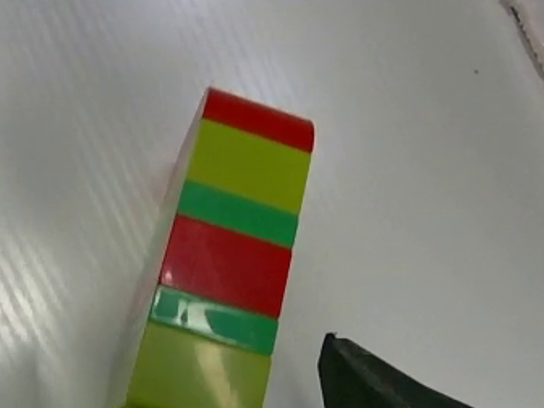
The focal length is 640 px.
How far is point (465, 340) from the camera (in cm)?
23.6
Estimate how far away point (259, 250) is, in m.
0.16
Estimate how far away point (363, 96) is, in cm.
24.1
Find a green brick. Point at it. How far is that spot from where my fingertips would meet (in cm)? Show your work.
Where the fingertips would meet: at (155, 356), depth ≈ 14.9 cm
Green brick: at (201, 203), depth ≈ 16.1 cm
Ahead = object depth - fingertip depth = 16.1 - 14.9 = 1.2 cm
Right of the fingertips ≈ 1.1 cm
Down from the fingertips ≈ -3.7 cm
Distance = sqrt(ahead^2 + right^2 + down^2) = sqrt(1.2^2 + 1.1^2 + (-3.7)^2) = 4.0 cm
